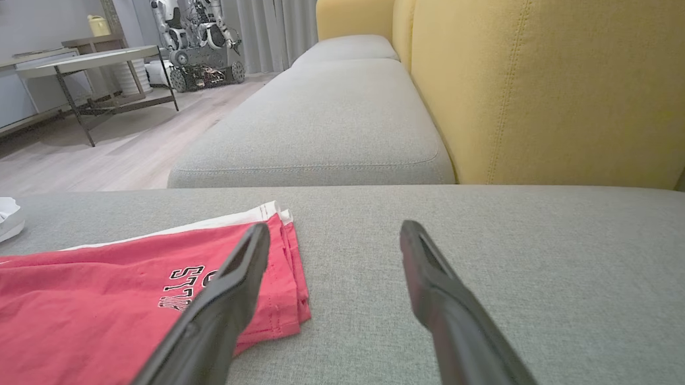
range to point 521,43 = 16.9 in
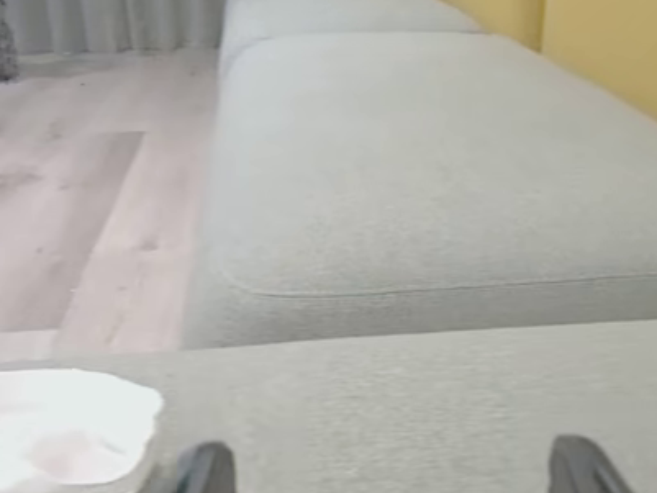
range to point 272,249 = 25.5 in
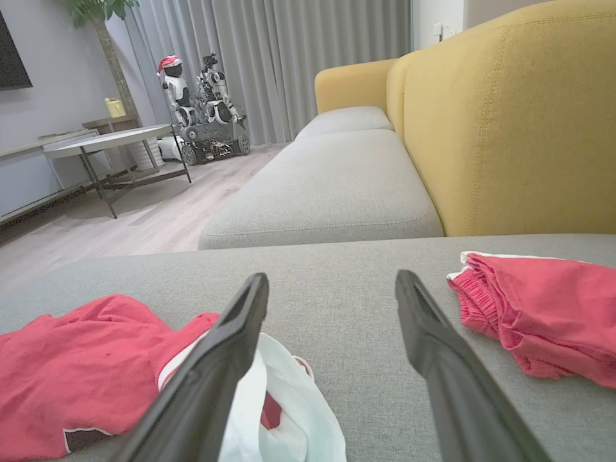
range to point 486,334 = 10.5 in
